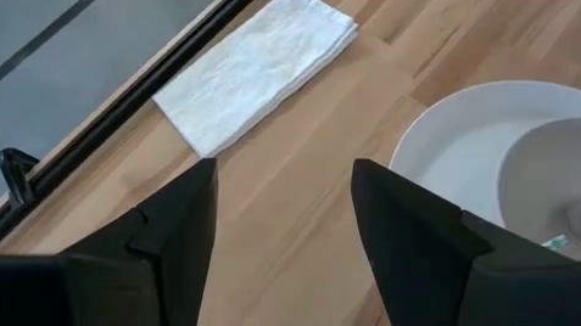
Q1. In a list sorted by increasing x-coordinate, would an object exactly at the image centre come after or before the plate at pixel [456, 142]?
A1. before

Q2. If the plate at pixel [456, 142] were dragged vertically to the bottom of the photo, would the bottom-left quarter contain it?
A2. no

